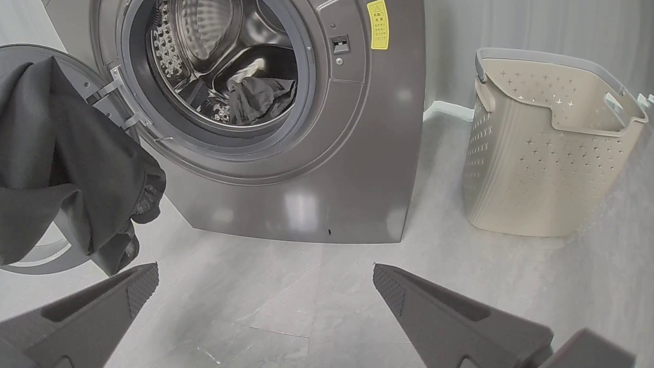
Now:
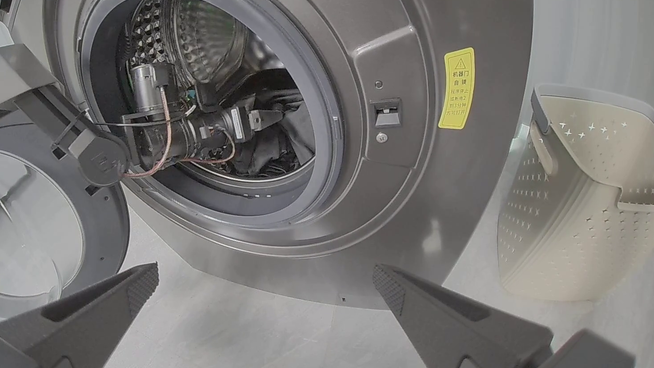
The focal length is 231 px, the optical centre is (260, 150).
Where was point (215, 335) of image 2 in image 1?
[216, 284]
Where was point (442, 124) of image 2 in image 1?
[373, 46]
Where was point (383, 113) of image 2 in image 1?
[338, 45]
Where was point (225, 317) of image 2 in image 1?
[224, 267]
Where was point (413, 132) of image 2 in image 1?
[357, 55]
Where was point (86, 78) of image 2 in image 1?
[124, 37]
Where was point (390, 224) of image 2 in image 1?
[355, 133]
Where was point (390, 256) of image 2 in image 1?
[361, 170]
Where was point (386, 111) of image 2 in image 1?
[340, 43]
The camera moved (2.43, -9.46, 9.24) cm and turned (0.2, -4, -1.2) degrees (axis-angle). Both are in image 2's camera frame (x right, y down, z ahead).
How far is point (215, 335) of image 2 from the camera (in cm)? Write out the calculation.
Same point in image 1: (216, 284)
Lens distortion: too large to triangulate
Depth by eye ≈ 45.8 cm
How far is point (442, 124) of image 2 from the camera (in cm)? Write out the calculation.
Same point in image 1: (373, 46)
Lens distortion: too large to triangulate
Depth by eye ≈ 13.0 cm
